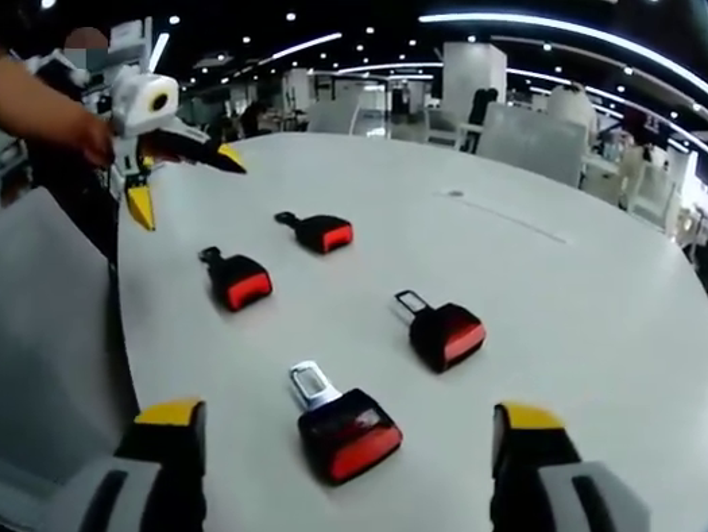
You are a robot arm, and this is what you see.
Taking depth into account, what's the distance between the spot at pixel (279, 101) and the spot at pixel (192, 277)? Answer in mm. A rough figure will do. 6684 mm.
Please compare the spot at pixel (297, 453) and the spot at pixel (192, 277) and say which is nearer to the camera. The spot at pixel (297, 453).
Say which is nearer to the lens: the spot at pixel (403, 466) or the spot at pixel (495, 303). The spot at pixel (403, 466).
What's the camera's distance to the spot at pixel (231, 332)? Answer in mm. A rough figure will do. 232 mm.
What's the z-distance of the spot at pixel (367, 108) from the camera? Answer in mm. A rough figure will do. 5694 mm.
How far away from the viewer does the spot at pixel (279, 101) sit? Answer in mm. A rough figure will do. 5597 mm.
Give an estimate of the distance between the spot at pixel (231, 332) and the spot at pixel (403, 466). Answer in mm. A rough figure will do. 180 mm.
